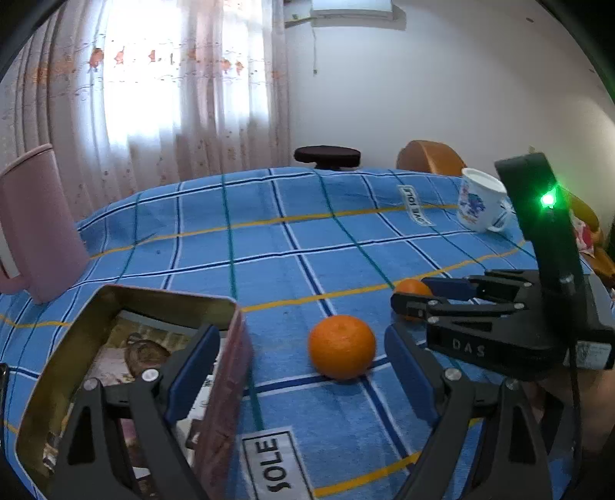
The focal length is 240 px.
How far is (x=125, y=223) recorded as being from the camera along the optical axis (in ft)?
1.004

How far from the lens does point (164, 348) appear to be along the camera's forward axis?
0.149m

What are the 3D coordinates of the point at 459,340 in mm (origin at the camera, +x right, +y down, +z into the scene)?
(79, 38, 93)

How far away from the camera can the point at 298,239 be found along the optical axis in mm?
303

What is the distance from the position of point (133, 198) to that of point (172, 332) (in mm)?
286

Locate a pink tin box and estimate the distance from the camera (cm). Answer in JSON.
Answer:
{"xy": [227, 369], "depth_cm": 11.6}

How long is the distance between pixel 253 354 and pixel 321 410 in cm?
6.6

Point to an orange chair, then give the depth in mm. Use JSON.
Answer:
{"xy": [427, 155], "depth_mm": 1141}

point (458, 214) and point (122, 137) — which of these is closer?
point (458, 214)

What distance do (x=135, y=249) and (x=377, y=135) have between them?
8.013 ft

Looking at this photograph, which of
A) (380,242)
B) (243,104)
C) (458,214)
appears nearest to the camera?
(380,242)

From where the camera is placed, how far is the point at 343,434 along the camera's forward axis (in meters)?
0.116

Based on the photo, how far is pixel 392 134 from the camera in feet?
6.631

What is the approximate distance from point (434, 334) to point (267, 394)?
0.112m

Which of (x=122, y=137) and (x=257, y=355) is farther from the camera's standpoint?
(x=122, y=137)

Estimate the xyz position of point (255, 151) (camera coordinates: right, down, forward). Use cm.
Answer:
(-39.6, -96.2, 184.6)

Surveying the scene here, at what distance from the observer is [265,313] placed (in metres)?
0.203

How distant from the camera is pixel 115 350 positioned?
0.505ft

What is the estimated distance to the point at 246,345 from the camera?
15.3 cm

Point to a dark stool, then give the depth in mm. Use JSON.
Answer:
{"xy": [327, 155], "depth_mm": 1830}
